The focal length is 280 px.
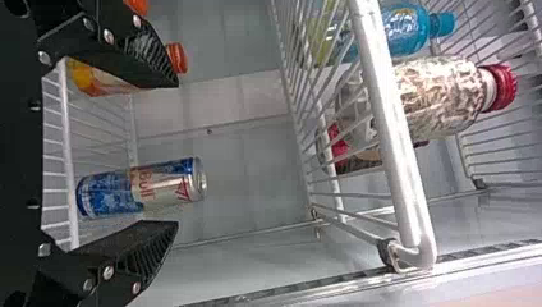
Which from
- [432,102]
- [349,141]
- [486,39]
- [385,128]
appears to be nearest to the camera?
[385,128]

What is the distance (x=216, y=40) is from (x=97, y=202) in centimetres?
35.7

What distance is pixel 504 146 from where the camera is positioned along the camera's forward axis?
1.600ft

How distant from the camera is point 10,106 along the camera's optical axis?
0.247ft

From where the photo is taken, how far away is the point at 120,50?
125mm

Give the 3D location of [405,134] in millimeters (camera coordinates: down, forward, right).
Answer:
(-9, 138, 65)

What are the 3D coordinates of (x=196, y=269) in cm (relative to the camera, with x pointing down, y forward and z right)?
(11.5, 27.1, -7.8)

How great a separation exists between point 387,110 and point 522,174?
0.492m

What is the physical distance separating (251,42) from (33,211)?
0.496 metres

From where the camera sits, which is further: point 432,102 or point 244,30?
point 244,30

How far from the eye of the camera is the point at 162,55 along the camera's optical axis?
0.517ft

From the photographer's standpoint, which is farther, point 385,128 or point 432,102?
point 432,102

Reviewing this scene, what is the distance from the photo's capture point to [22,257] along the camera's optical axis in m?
0.076

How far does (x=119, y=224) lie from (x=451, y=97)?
443 mm

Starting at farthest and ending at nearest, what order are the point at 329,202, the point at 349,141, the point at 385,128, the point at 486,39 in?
1. the point at 486,39
2. the point at 329,202
3. the point at 349,141
4. the point at 385,128

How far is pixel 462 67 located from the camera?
0.659 feet

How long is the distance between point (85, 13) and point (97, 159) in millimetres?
415

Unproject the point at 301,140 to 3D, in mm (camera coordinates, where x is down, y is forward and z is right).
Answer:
(-21, 474, 44)

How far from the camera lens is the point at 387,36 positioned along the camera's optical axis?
337 millimetres

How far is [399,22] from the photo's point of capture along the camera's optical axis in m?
0.337

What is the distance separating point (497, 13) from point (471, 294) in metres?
0.635

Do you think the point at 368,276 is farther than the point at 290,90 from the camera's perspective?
No

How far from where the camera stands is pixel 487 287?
13.7cm
